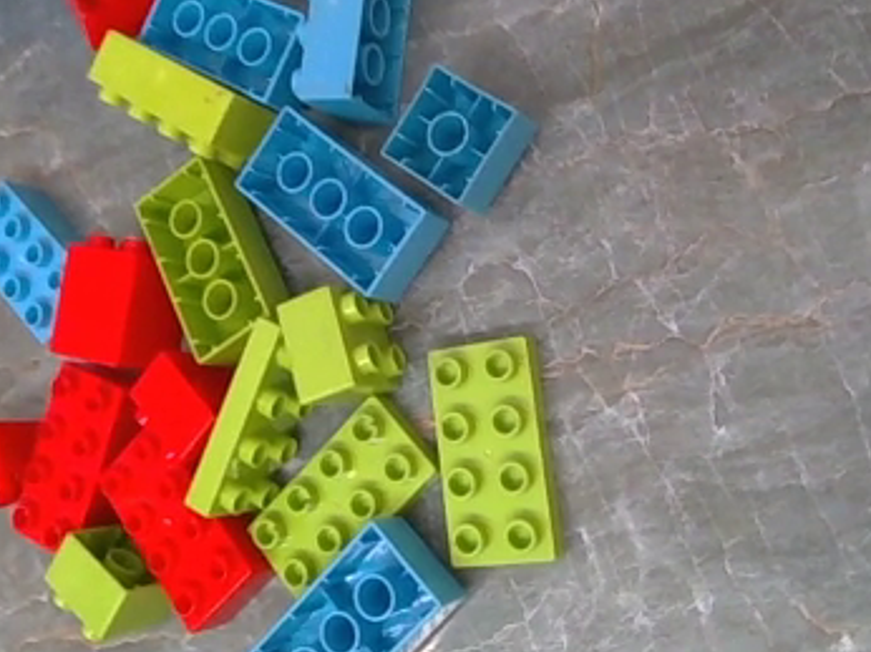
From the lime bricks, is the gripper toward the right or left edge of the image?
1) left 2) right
1) left
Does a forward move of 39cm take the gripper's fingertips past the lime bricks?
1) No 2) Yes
2) Yes
